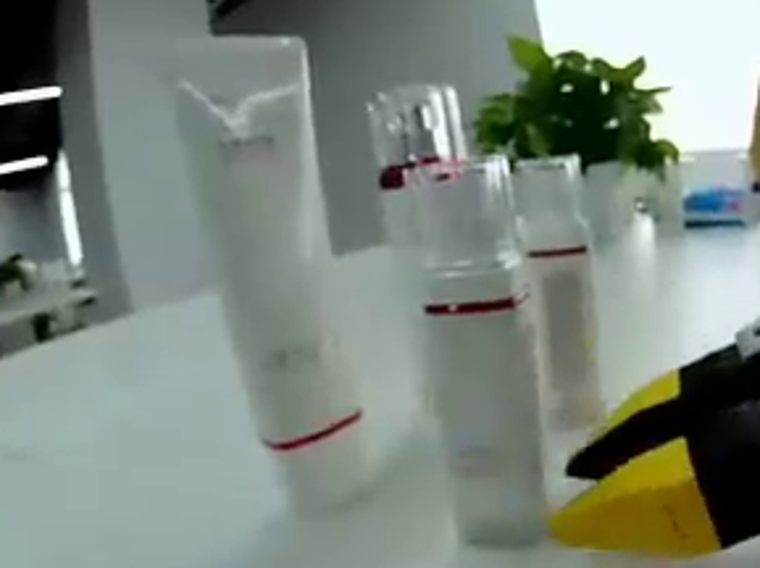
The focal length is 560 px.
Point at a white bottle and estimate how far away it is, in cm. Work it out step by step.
Location: (477, 319)
Edge pixels: (428, 359), (532, 348)
Span in the image = sqrt((532 - 428)**2 + (359 - 348)**2) = 105 px
Physical span ~ 3.2 cm
Distance = focal length * physical span / span in the image = 560 * 3.2 / 105 = 17.1 cm
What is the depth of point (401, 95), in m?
0.260
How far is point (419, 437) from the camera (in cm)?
26.7
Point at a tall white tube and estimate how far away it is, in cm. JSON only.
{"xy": [245, 90], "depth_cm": 18.4}
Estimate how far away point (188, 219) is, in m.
2.686
